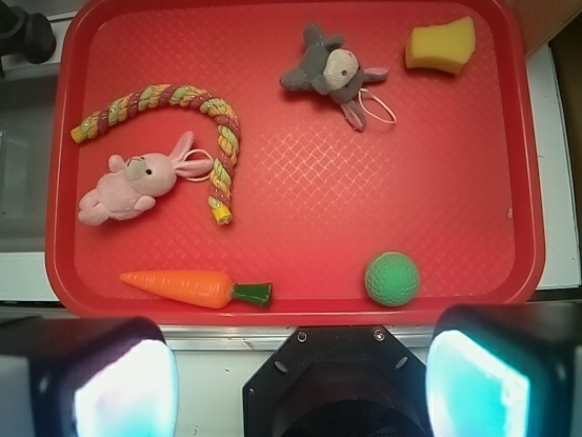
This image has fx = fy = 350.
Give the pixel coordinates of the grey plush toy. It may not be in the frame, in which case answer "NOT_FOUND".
column 329, row 71
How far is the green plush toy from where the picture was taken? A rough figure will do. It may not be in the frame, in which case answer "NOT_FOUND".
NOT_FOUND
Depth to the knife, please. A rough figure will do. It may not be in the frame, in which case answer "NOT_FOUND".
NOT_FOUND
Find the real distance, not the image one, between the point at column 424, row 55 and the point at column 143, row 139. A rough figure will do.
25 centimeters
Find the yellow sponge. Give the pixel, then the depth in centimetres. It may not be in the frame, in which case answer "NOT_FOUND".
column 442, row 44, 28 centimeters
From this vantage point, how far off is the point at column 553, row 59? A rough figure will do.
30 centimeters
